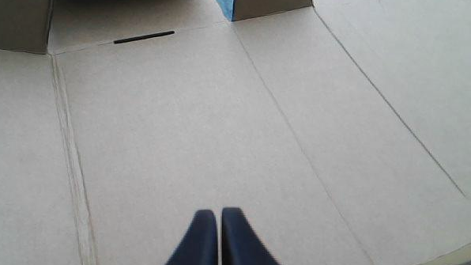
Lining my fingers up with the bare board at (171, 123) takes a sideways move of 3.6 centimetres to the left.
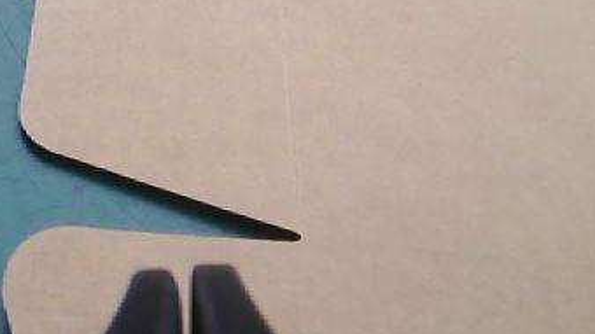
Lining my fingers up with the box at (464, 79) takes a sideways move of 11.5 centimetres to the right.
